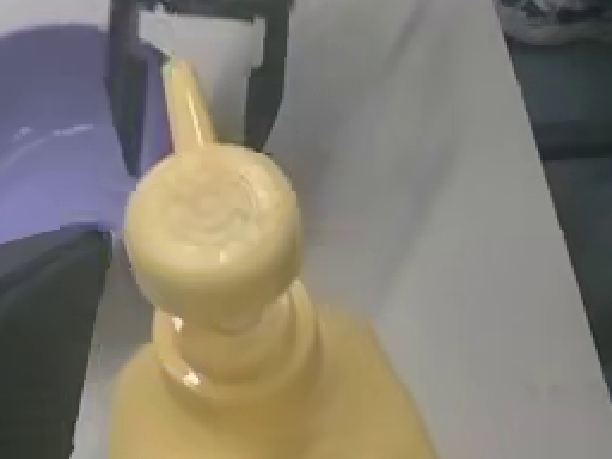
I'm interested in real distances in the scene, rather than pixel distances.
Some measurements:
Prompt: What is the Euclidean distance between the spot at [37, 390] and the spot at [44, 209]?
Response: The 3D distance between the spot at [37, 390] and the spot at [44, 209] comes to 33.9 cm.

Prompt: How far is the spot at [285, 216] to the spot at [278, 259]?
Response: As the crow flies, the spot at [285, 216] to the spot at [278, 259] is 0.7 cm.

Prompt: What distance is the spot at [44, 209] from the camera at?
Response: The distance from the camera to the spot at [44, 209] is 40.9 cm.

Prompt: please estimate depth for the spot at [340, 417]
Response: Measured from the camera, the spot at [340, 417] is 18.5 cm away.

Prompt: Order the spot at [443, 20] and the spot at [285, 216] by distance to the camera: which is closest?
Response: In the comparison between the spot at [443, 20] and the spot at [285, 216], the closer to the camera is the spot at [285, 216].

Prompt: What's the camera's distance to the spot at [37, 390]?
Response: In this image, the depth of the spot at [37, 390] is roughly 8.3 cm.

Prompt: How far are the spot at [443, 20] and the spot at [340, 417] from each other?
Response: Measured in 3D, the distance from the spot at [443, 20] to the spot at [340, 417] is 33.1 cm.

